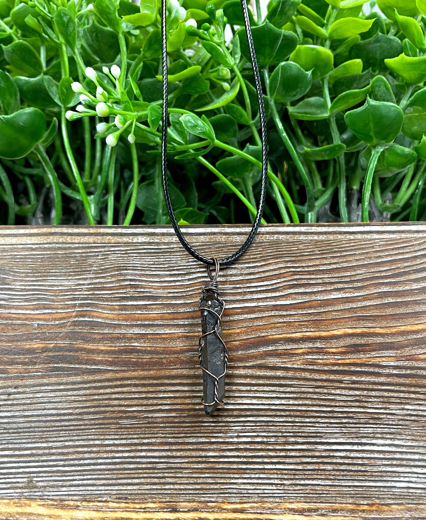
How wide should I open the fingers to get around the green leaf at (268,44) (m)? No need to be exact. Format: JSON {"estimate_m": 0.02}
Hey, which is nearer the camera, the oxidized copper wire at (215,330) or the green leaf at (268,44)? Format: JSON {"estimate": "oxidized copper wire"}
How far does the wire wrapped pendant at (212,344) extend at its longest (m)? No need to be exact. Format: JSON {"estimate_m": 0.05}
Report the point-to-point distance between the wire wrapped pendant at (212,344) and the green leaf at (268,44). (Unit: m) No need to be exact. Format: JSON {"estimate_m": 0.11}
